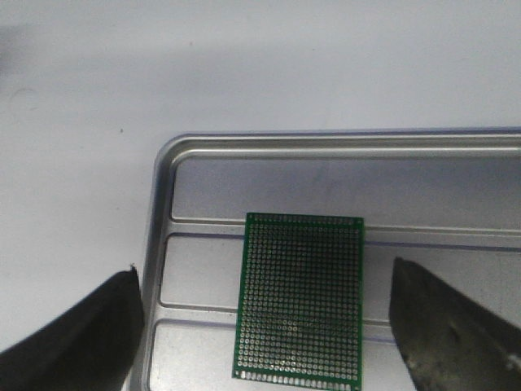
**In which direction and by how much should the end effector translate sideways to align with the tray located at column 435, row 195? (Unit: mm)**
85mm right

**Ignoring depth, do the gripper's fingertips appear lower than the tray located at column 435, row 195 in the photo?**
yes

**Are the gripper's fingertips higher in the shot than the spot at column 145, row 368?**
yes

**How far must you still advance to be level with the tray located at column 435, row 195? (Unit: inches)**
3.5in

